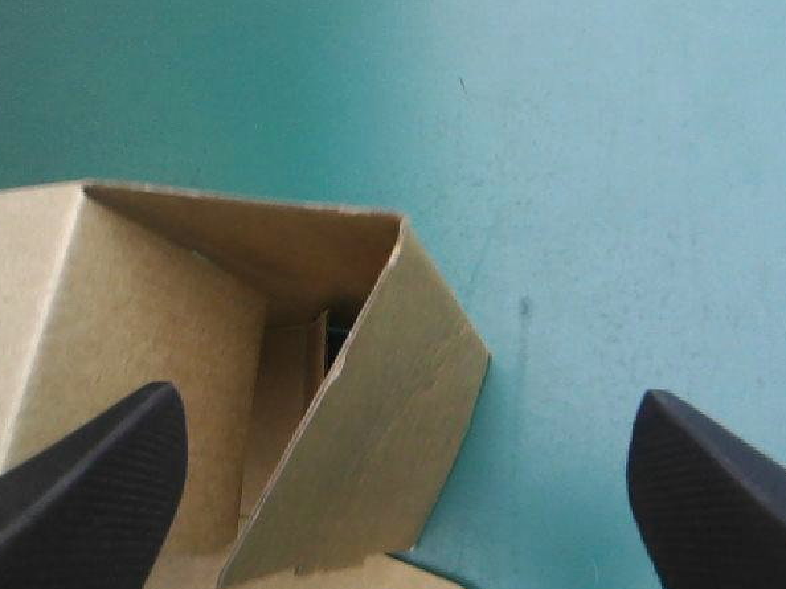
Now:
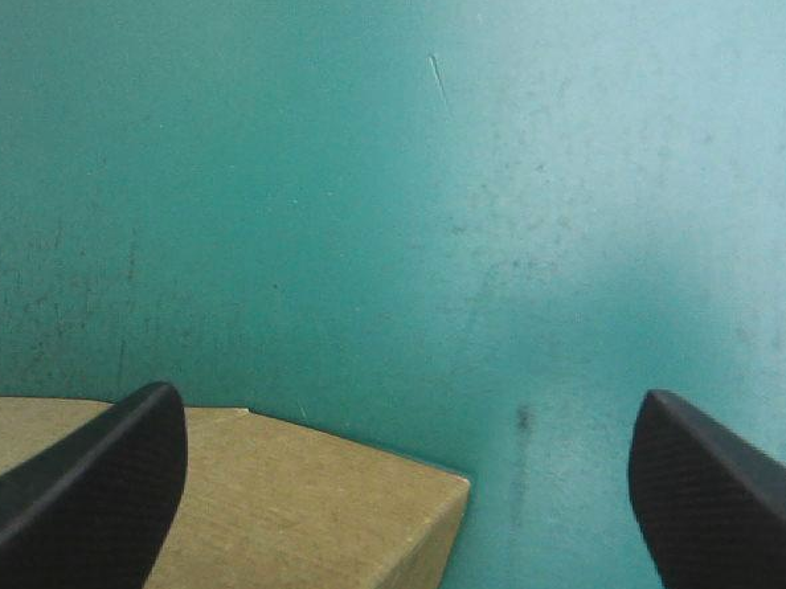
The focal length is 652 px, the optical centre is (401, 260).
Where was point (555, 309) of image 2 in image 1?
[546, 230]
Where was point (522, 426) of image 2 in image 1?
[524, 313]
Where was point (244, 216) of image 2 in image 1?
[314, 183]
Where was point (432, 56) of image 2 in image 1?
[459, 79]
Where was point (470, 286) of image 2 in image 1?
[485, 220]
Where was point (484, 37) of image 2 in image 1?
[495, 68]
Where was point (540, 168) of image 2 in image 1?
[533, 143]
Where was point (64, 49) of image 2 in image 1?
[181, 79]
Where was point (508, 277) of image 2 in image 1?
[513, 212]
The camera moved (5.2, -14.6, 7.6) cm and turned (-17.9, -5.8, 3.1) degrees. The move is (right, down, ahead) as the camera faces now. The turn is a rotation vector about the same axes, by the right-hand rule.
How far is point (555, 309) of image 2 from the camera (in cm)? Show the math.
Match in image 1: (546, 230)
Lens distortion: small
Without the rotation = (546, 230) rotated by (17.9, 5.8, -3.1) degrees = (623, 1)
Shift in y = 1 - 309 = -308 px
Pixels from centre = 1 - 260 = -259 px
Depth = (focal length * move down - pixels from centre * move ahead) / shift = (652 * (-14.6) - (-259) * 7.6) / (-308) = (-9519.2 - (-1968.4)) / (-308) = -7550.8 / (-308) = 24.5 cm
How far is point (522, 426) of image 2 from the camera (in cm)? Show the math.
Match in image 1: (524, 313)
Lens distortion: small
Without the rotation = (524, 313) rotated by (17.9, 5.8, -3.1) degrees = (596, 96)
Shift in y = 96 - 426 = -330 px
Pixels from centre = 96 - 260 = -164 px
Depth = (focal length * move down - pixels from centre * move ahead) / shift = (652 * (-14.6) - (-164) * 7.6) / (-330) = (-9519.2 - (-1246.4)) / (-330) = -8272.8 / (-330) = 25.1 cm
